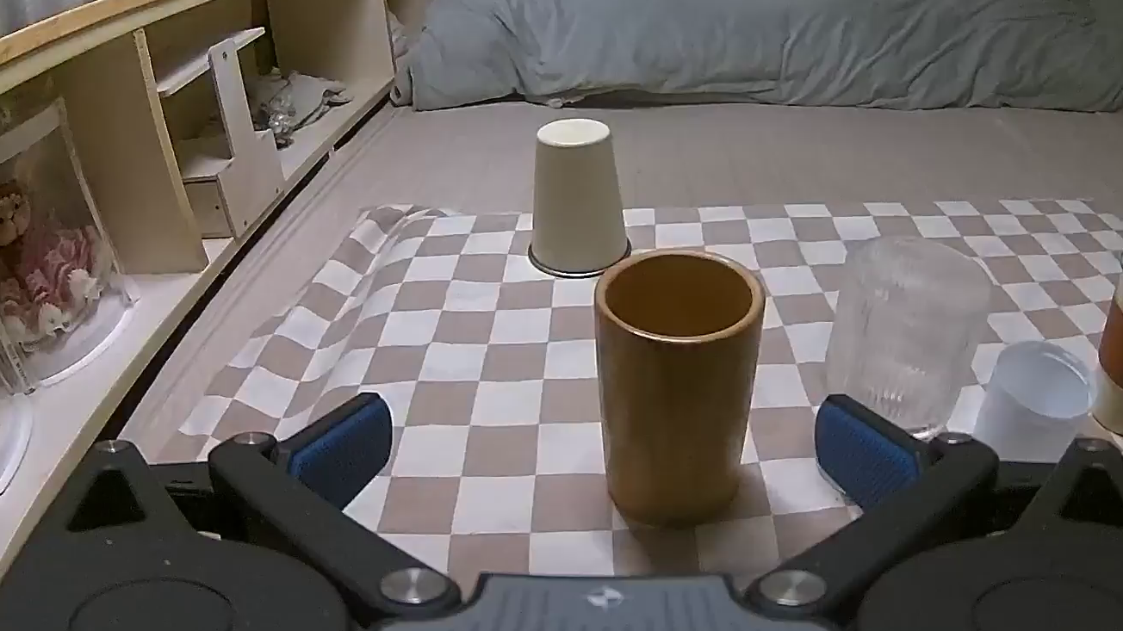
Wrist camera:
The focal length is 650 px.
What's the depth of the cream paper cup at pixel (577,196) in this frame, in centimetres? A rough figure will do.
48 cm.
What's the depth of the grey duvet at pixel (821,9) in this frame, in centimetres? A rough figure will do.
108 cm.
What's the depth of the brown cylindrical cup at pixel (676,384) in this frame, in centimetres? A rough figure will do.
25 cm.
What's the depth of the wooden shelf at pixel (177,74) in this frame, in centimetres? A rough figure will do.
53 cm.
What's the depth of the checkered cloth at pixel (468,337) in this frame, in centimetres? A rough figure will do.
43 cm.
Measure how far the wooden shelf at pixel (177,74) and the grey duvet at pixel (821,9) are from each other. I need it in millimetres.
1033 mm.
